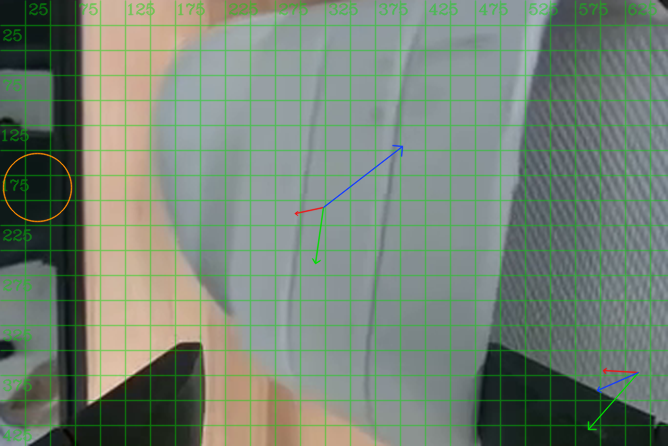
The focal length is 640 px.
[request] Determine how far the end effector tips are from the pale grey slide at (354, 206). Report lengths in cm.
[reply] about 3.3 cm
